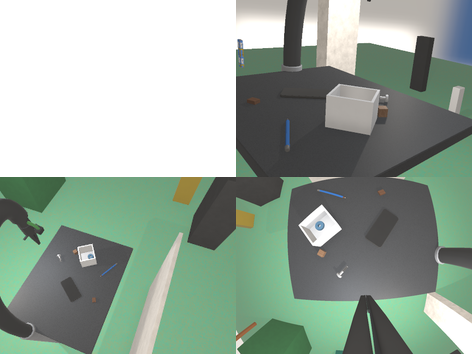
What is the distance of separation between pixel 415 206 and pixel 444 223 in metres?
1.14

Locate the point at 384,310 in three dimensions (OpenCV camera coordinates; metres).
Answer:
(0.365, 0.546, 1.151)

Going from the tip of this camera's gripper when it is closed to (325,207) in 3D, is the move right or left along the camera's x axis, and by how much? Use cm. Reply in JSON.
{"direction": "left", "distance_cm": 14.0}

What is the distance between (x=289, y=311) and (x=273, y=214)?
4.569ft

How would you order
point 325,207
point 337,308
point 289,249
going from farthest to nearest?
point 337,308, point 289,249, point 325,207

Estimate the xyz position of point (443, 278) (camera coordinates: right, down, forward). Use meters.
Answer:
(1.229, 0.179, 1.072)

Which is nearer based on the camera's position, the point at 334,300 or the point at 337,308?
the point at 334,300

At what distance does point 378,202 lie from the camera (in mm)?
393

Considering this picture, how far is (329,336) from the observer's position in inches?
48.65

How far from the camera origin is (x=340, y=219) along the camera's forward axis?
0.41 m

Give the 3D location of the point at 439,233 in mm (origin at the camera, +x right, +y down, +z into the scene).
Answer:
(1088, -404, 1004)

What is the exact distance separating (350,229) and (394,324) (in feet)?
4.32

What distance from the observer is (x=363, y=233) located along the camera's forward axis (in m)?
0.41

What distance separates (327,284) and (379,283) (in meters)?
0.22

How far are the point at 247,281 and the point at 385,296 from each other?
2231 mm

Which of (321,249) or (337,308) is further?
(337,308)

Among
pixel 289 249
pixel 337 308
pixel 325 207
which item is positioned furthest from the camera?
pixel 337 308

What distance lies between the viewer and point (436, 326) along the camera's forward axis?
3.853 feet

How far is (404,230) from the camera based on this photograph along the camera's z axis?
40.4 cm

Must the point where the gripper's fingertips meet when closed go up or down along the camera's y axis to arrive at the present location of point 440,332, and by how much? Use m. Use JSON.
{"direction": "down", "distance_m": 1.196}

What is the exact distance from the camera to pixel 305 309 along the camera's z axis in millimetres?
1191

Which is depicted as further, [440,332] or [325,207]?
[440,332]

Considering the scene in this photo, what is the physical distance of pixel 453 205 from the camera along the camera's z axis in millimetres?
920

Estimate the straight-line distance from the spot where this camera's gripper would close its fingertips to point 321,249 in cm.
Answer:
34.9

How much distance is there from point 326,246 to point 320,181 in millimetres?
342

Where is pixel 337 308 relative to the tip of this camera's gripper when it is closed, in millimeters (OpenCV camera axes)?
(-204, 468, 1040)

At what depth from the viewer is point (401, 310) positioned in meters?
1.15
